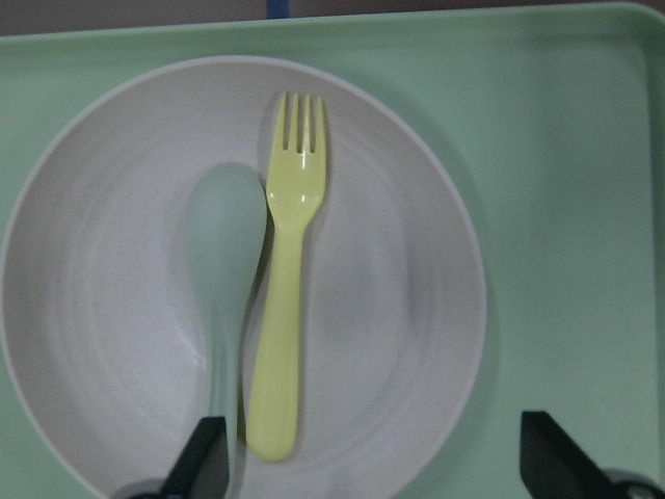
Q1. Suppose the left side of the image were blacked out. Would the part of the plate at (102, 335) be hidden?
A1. yes

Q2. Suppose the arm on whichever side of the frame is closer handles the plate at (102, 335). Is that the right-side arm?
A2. no

